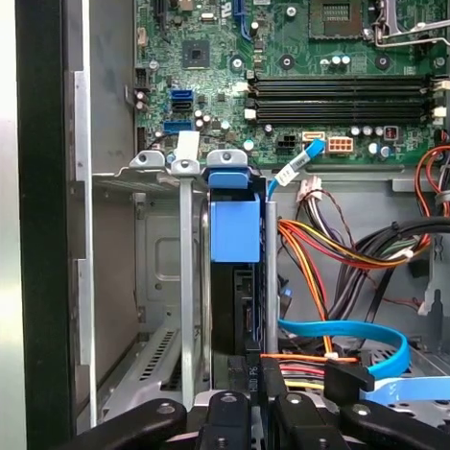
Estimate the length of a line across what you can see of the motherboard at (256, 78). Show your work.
Actual size ≈ 23.5 cm
Edge pixels: (135, 78), (443, 78)
Size in the image = 443 - 135 = 308 px
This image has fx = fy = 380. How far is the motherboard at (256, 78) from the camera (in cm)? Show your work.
Distance from the camera = focal length * actual size / size in the image = 380 * 23.5 / 308 = 29.0 cm
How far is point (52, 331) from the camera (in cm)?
15.1
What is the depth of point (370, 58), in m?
0.293
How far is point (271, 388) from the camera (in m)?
0.122
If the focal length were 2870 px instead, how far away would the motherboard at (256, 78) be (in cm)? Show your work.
Distance from the camera = focal length * actual size / size in the image = 2870 * 23.5 / 308 = 219.0 cm
